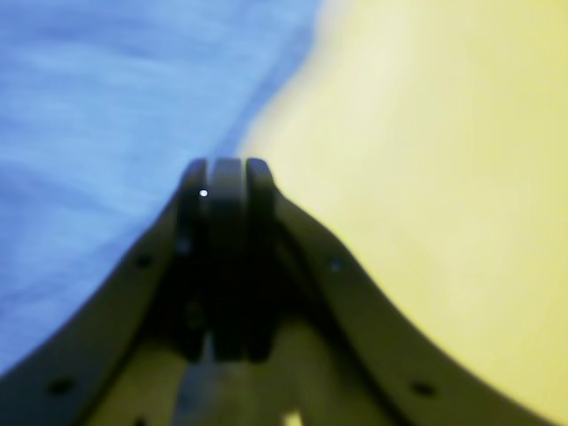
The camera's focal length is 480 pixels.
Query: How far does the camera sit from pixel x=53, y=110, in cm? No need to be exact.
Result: 19 cm
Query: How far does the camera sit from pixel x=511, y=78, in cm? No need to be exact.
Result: 27 cm
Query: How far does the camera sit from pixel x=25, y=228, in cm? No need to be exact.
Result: 19 cm
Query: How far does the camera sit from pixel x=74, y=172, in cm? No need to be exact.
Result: 19 cm
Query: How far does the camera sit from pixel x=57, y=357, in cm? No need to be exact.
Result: 6 cm
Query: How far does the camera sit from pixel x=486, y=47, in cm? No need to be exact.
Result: 26 cm
